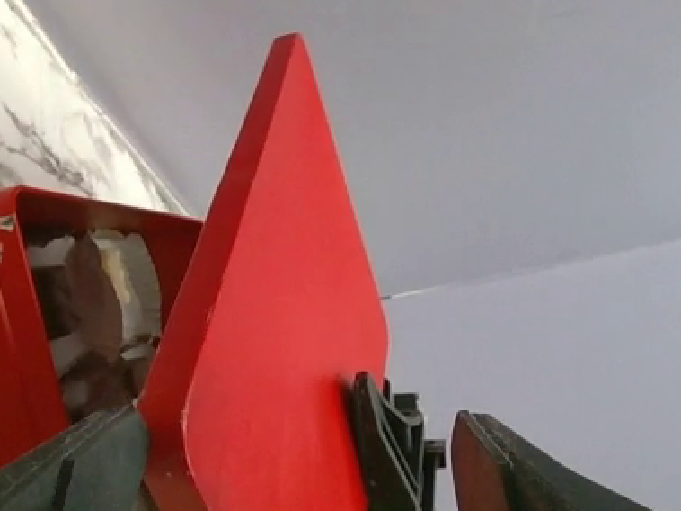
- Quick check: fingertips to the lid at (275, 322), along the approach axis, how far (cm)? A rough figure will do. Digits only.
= 8
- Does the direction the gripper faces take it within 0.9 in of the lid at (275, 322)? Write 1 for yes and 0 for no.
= 0
